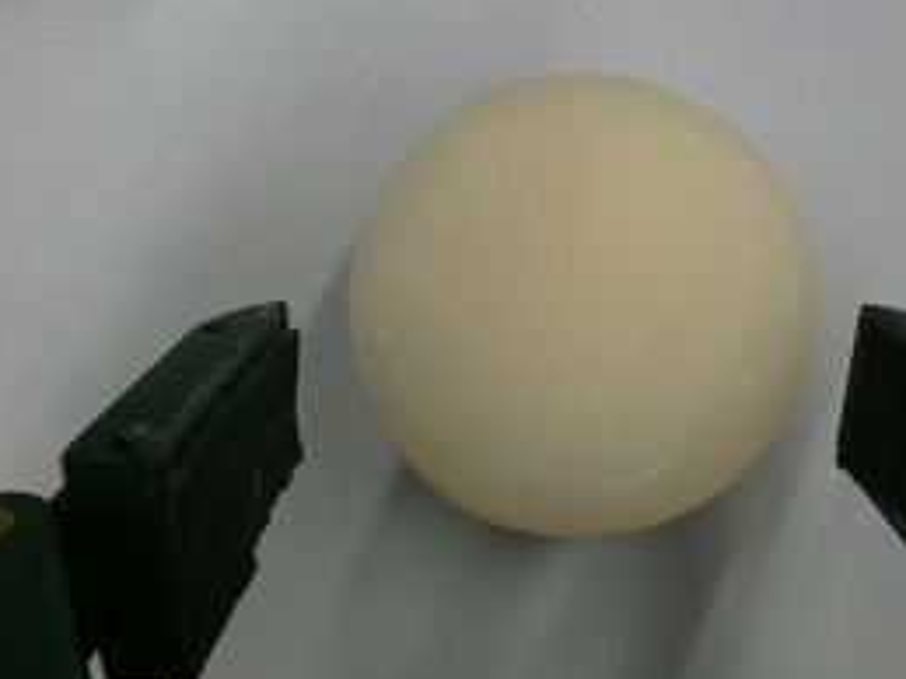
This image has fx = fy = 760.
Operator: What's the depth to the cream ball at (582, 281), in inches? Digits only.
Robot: 3.9
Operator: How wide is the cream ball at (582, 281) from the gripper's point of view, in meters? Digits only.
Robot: 0.062
